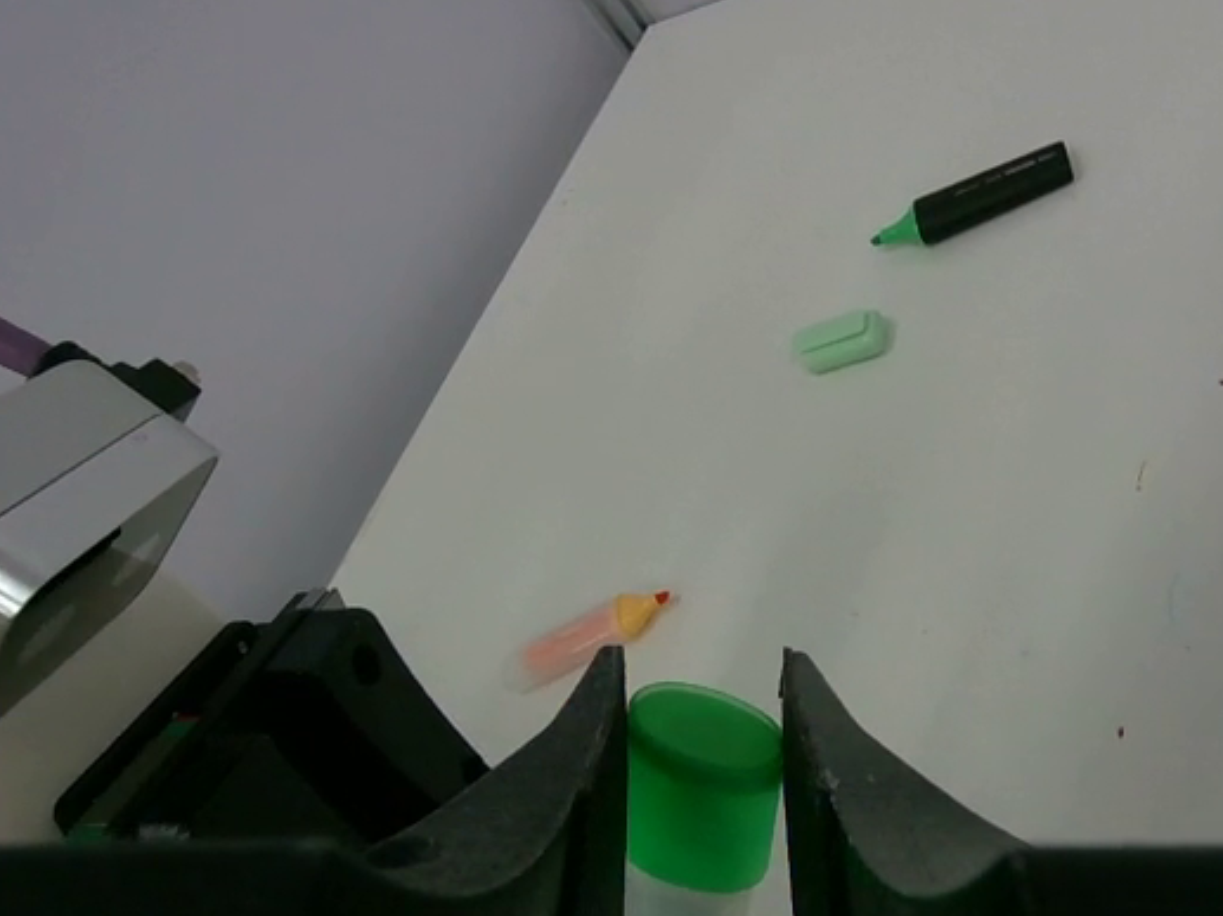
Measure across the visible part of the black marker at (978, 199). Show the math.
True size ≈ 9.7 cm
Opposite edges: (872, 243), (1067, 163)
Size in the image = √((1067 - 872)² + (243 - 163)²) = 211 px
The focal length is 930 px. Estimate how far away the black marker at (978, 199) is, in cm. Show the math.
Distance from the camera = focal length · true size / size in the image = 930 · 9.7 / 211 = 42.8 cm
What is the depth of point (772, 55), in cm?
64.3
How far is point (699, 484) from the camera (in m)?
0.477
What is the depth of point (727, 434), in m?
0.483
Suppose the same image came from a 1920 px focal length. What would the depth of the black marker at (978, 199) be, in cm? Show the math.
Distance from the camera = focal length · true size / size in the image = 1920 · 9.7 / 211 = 88.3 cm
